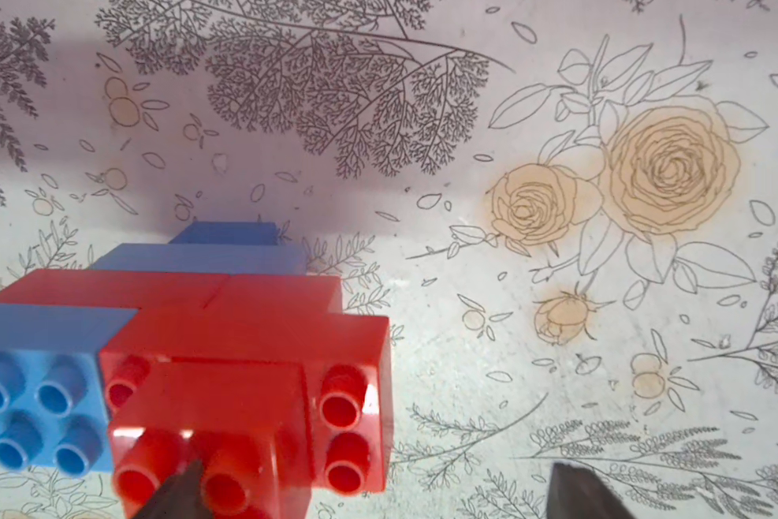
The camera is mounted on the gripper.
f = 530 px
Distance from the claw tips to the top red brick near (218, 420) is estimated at 1.4 inches.
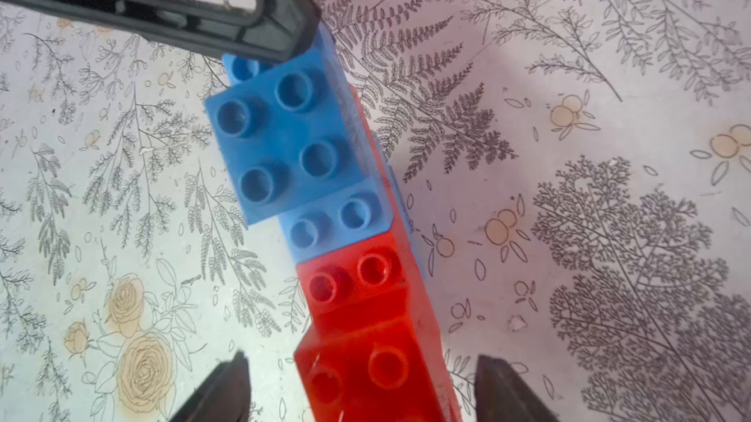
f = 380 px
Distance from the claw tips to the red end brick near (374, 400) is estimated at 0.2 inches.
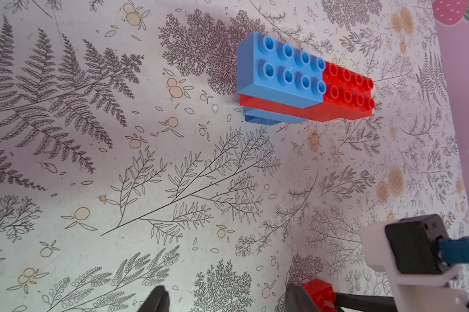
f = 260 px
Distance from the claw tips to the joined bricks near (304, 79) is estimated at 5.4 inches.
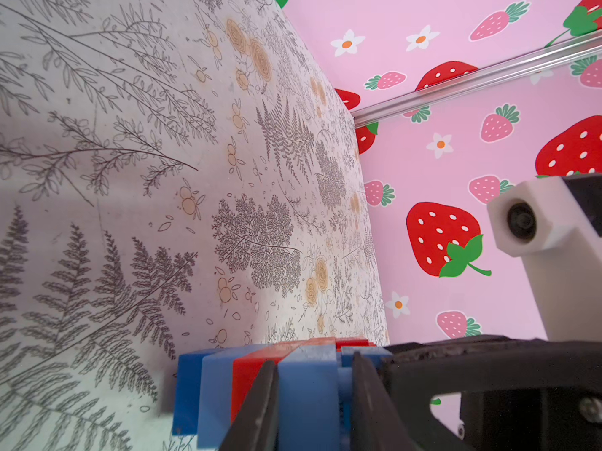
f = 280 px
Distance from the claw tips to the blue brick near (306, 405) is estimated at 0.7 inches.
